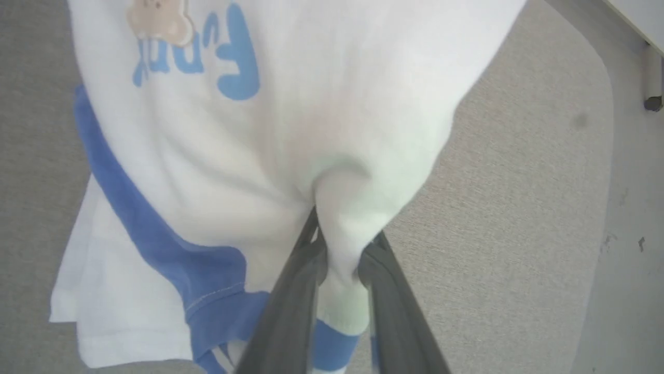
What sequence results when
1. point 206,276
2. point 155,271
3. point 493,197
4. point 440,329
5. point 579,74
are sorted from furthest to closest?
point 579,74 → point 493,197 → point 440,329 → point 155,271 → point 206,276

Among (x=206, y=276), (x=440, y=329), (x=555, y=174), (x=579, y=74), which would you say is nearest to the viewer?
(x=206, y=276)

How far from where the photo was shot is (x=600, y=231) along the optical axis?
0.265 m

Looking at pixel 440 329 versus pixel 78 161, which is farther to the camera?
pixel 440 329

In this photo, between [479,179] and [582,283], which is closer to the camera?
[479,179]

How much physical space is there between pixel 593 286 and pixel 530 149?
6.77 inches

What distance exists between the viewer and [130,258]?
0.133 m

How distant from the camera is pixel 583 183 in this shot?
0.257 m

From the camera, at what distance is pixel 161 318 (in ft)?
0.458

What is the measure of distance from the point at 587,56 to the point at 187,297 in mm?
451

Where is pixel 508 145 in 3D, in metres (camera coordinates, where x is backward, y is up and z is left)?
(-0.224, 0.036, -0.156)

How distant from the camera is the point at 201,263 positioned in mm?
114

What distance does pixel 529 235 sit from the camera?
0.742 feet

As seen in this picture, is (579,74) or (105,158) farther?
(579,74)

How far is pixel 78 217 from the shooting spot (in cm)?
13.0

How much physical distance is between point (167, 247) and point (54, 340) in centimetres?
9.3

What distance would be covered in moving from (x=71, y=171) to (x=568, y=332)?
418 mm

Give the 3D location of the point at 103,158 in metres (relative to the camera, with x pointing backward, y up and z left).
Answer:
(-0.120, 0.013, 0.110)

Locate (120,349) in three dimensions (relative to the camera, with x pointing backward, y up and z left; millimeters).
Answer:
(-136, -91, 117)

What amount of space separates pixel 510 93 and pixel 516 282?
6.62 inches

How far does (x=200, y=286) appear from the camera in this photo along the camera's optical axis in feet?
0.372

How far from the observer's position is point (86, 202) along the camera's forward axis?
13.1 cm

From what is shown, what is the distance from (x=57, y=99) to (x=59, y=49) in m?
0.028
